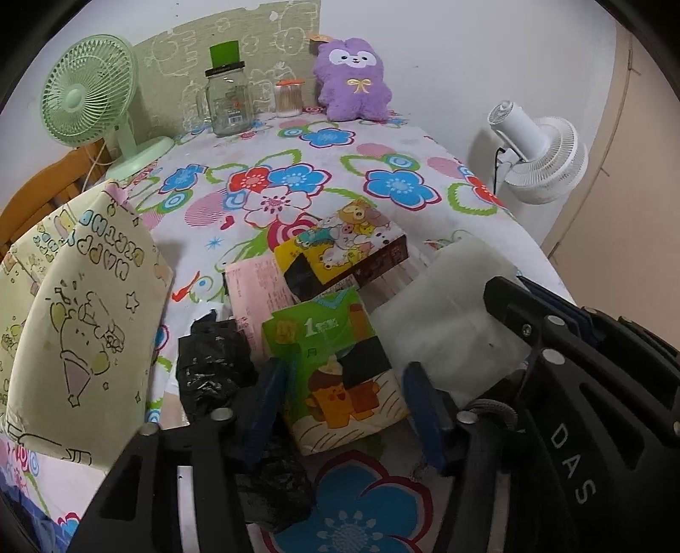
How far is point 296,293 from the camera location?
149 mm

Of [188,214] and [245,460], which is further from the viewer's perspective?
[188,214]

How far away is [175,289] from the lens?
0.175 meters

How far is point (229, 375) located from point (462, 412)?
94 millimetres

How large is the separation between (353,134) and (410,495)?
0.432 m

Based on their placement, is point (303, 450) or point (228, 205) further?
point (228, 205)

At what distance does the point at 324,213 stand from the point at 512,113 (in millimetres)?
548

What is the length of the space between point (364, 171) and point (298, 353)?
23.4 centimetres

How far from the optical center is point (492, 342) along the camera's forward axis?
0.105 meters

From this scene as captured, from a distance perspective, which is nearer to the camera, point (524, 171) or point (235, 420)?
point (235, 420)

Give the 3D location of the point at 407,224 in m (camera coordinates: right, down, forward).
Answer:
(0.057, -0.063, 0.217)

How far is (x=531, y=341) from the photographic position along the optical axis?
0.081m

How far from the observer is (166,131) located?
16.58 inches

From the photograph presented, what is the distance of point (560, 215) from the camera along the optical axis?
0.846 m

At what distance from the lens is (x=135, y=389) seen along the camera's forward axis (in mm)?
111

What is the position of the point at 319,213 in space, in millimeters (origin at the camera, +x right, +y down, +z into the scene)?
(-20, -74, 223)

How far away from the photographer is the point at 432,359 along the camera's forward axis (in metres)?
0.118

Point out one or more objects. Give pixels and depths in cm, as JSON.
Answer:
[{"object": "green tissue pack", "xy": [336, 366], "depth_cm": 11.6}]
